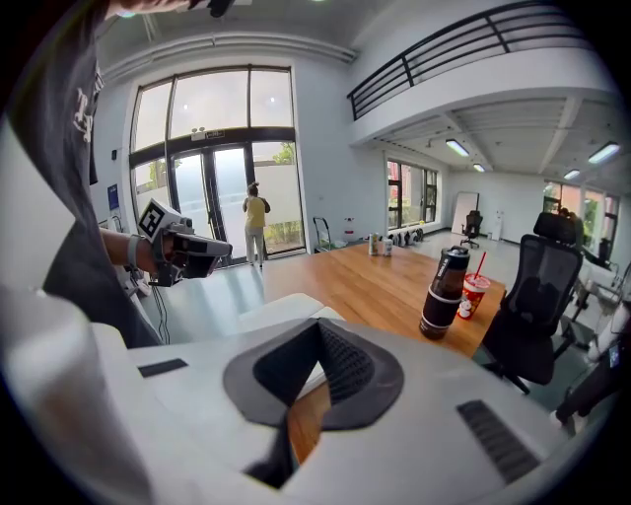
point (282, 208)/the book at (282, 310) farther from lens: point (282, 208)
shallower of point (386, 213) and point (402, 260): point (402, 260)
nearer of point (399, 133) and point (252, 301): point (252, 301)
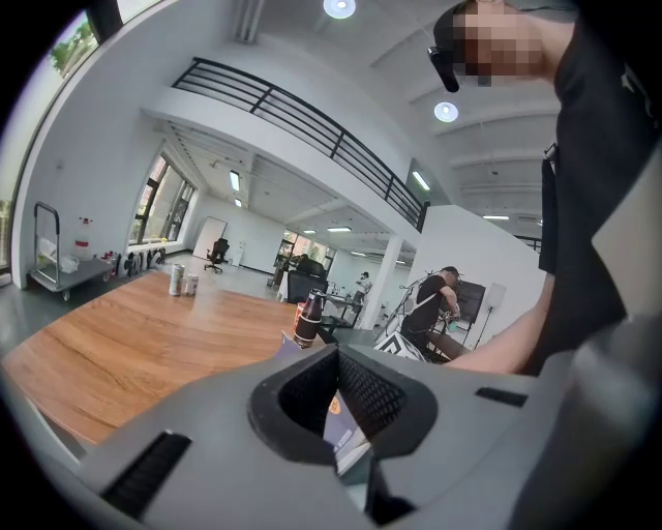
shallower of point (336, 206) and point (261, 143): point (261, 143)
